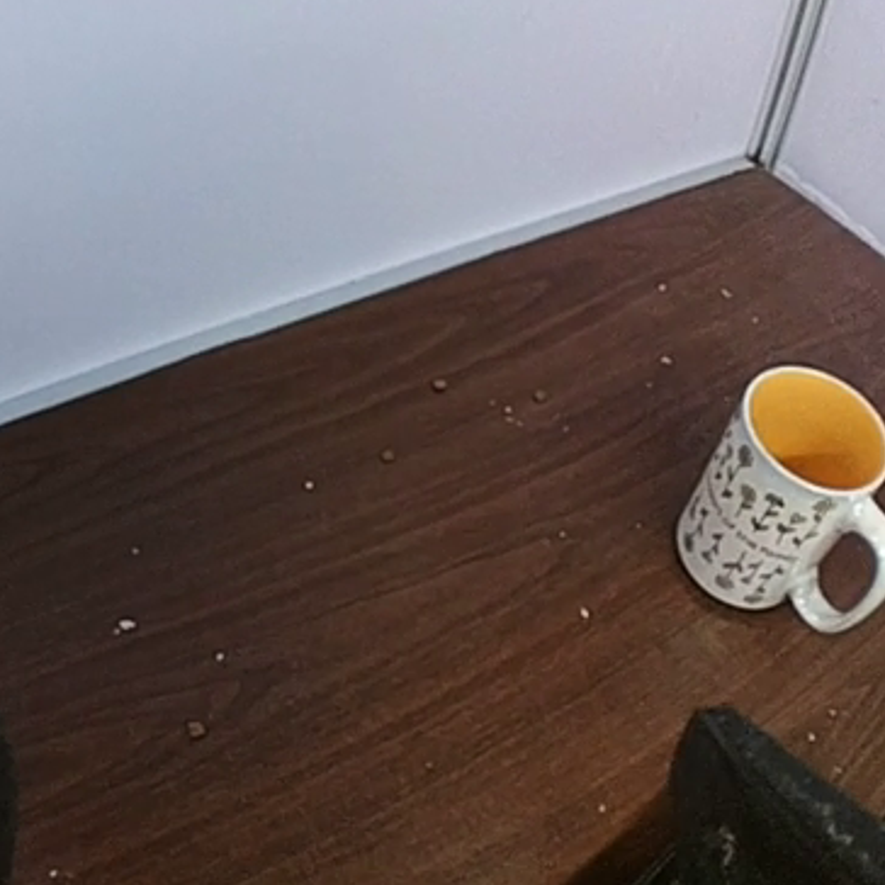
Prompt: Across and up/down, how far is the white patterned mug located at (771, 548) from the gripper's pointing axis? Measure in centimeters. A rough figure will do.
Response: 22 cm right, 17 cm down

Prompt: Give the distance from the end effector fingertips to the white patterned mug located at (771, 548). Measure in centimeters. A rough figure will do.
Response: 37 cm

